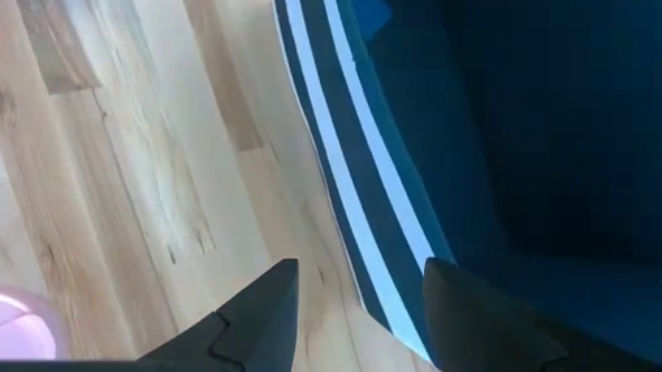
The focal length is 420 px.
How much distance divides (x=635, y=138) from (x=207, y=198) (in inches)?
14.86

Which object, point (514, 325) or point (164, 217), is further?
point (164, 217)

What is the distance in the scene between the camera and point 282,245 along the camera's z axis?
40.7 cm

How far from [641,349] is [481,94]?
12.80 inches

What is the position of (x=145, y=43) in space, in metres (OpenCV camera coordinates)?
(-0.168, -0.129, 0.381)

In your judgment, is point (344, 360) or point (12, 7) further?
point (344, 360)

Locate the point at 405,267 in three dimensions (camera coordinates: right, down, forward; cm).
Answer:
(4.2, 4.6, 23.8)

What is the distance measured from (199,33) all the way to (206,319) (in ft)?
1.280

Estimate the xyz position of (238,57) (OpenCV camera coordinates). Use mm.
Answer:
(-91, -126, 419)

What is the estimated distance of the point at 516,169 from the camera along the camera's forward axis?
0.482 m

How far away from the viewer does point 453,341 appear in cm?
8.7

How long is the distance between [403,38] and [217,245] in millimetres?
313

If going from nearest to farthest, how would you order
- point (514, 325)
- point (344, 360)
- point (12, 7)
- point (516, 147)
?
point (514, 325) → point (12, 7) → point (344, 360) → point (516, 147)

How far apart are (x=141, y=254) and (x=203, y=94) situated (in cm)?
15.7

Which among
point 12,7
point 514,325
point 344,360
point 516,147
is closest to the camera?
point 514,325

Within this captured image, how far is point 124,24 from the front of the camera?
0.376 meters

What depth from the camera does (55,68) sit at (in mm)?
345

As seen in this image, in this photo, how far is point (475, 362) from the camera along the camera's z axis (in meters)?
0.077

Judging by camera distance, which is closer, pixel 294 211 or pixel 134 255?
pixel 134 255

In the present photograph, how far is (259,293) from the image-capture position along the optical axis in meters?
0.082

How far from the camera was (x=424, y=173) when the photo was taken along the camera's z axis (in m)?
0.479

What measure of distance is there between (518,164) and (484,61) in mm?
122

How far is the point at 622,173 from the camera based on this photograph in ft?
1.253
